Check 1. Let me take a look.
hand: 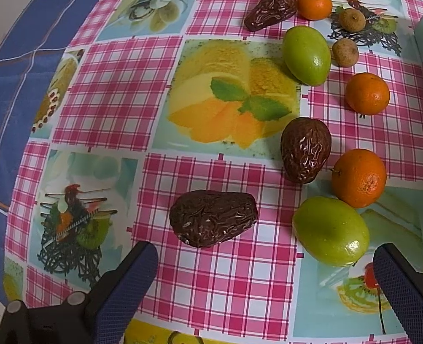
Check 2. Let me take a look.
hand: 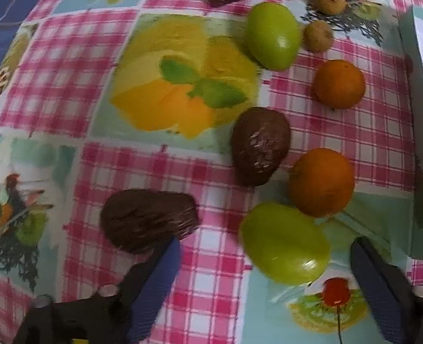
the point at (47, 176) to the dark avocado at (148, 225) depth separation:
1.5 inches
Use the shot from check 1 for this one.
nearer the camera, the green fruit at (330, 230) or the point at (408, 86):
The green fruit at (330, 230)
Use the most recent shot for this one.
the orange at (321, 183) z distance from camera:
4.8 inches
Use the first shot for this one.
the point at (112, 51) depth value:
9.9 inches
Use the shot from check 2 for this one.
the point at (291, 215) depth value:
4.8 inches
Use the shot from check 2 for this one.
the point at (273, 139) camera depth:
5.3 inches
